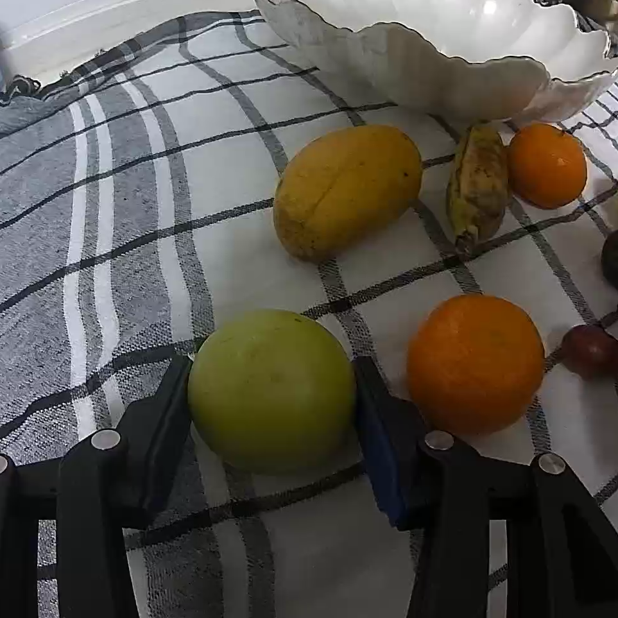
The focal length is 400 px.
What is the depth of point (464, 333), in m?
0.103
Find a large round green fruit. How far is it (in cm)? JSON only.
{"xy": [270, 389], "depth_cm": 8.9}
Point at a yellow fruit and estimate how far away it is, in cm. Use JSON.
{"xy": [352, 181], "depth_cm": 14.7}
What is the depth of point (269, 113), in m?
0.232
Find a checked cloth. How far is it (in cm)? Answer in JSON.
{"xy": [103, 224], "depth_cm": 18.4}
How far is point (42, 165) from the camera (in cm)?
22.2
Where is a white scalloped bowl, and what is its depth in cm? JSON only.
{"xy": [452, 45], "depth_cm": 28.6}
